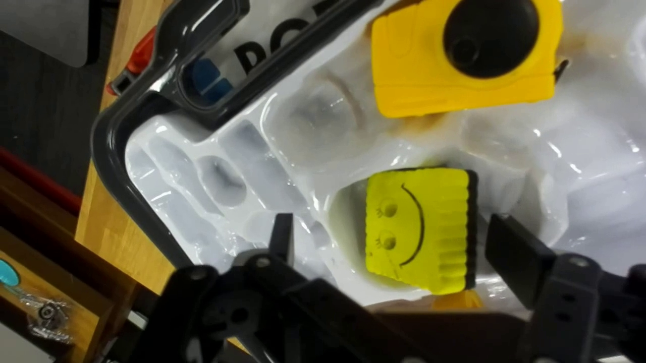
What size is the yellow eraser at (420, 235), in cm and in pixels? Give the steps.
True size ≈ 4.6 cm
Edge pixels: (419, 287), (422, 169)
Size in the image = sqrt((422 - 419)^2 + (287 - 169)^2) = 118 px
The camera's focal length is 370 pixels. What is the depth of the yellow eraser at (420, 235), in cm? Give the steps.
Distance = focal length * true size / size in the image = 370 * 4.6 / 118 = 14.4 cm
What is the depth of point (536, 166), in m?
0.15
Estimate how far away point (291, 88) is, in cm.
14.9
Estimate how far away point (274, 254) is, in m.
0.12
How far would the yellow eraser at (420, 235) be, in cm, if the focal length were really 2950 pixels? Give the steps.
Distance = focal length * true size / size in the image = 2950 * 4.6 / 118 = 115.0 cm
